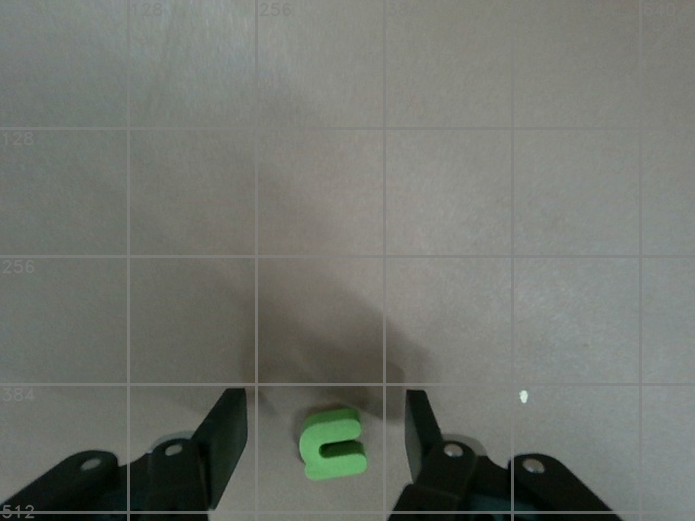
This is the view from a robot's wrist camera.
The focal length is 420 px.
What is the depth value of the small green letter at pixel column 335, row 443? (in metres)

I'd estimate 0.157 metres.

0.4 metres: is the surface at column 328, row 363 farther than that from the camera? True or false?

False.

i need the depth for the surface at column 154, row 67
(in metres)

Roughly 0.136 metres from the viewpoint.

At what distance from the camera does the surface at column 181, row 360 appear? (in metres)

Its depth is about 0.152 metres.

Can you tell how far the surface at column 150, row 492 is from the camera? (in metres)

It's 0.089 metres away.

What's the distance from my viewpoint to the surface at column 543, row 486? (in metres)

I'd estimate 0.097 metres.

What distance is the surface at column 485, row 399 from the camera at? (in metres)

Roughly 0.157 metres.

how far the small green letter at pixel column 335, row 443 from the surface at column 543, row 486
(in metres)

Straight line: 0.080 metres.

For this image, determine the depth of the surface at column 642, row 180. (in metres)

Its depth is about 0.145 metres.

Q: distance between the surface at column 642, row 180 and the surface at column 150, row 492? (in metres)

Roughly 0.173 metres in a straight line.

